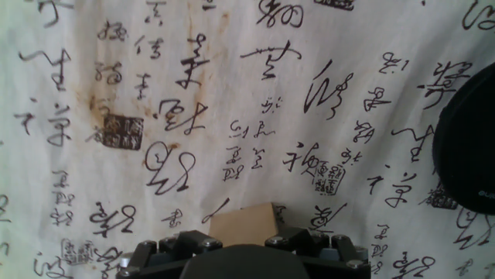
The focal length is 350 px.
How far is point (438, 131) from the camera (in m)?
0.281
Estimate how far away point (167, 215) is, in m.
0.315
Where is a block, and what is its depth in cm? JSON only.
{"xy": [247, 225], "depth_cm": 29.3}
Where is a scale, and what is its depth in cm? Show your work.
Location: (465, 155)
Endpoints: (463, 84), (463, 207)
Apparent size = 207 - 84 = 123 px
Real size ≈ 10.6 cm
Depth = focal length * real size / apparent size = 350 * 10.6 / 123 = 30.2 cm
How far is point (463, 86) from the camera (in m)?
0.271
